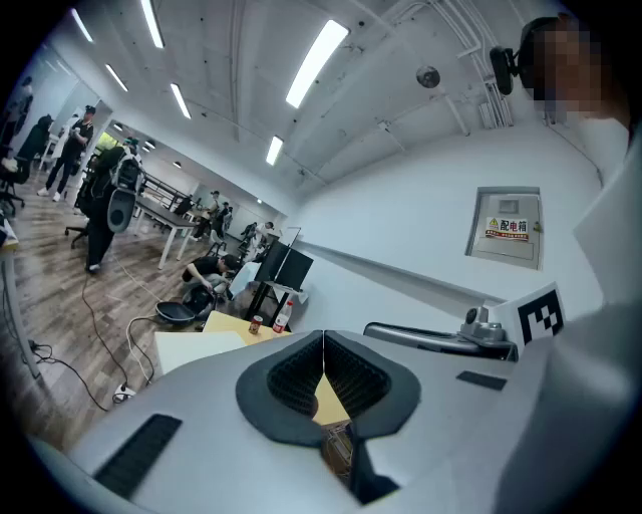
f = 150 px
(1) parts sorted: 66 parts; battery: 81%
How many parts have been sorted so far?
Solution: 66 parts
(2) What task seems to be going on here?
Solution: Unclear; the gripper is over a work table
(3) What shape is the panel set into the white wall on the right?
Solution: It is a rectangle, taller than it is wide.
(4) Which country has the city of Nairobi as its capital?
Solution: Kenya
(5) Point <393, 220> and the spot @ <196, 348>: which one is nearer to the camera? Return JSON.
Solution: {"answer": "spot @ <196, 348>"}
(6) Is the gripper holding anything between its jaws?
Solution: Nothing clearly visible
